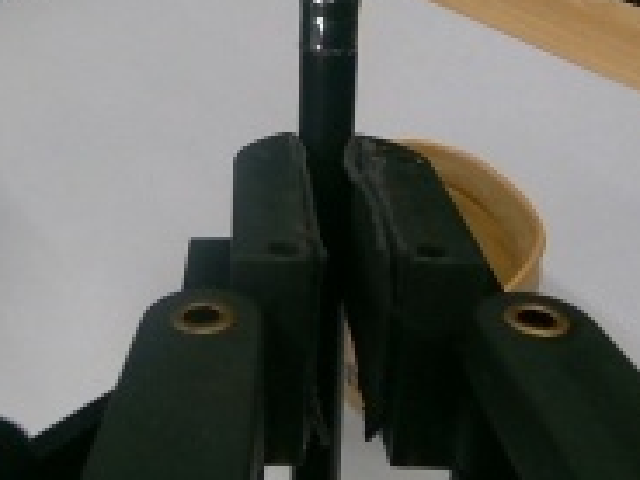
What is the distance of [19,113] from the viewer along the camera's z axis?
41.8 cm

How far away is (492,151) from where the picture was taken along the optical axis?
37.0 cm

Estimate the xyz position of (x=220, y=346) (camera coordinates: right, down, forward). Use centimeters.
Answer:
(-0.9, 0.9, 6.8)

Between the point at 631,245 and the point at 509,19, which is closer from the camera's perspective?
the point at 631,245

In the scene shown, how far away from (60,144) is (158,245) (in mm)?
100

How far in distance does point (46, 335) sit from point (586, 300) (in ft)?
0.72

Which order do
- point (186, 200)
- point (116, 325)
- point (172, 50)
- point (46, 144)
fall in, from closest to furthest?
point (116, 325) < point (186, 200) < point (46, 144) < point (172, 50)

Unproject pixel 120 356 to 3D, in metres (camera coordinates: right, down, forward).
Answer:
(-0.081, 0.047, 0.306)

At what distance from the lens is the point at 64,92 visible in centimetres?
42.9

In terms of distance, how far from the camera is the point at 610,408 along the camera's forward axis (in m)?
0.06

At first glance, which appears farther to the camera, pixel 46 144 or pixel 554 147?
pixel 46 144

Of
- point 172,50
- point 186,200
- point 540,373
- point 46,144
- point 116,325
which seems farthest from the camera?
point 172,50

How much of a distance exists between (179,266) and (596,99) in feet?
0.74

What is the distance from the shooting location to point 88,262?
340mm

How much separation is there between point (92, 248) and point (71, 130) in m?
0.09

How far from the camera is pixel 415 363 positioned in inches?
3.13

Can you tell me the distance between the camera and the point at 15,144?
1.311 ft

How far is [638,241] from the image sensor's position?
1.073ft

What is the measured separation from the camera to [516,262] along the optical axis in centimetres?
25.1

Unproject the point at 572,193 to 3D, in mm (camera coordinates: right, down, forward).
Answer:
(112, -22, 347)

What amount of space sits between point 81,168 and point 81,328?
10.2cm

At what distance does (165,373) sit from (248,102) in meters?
0.36
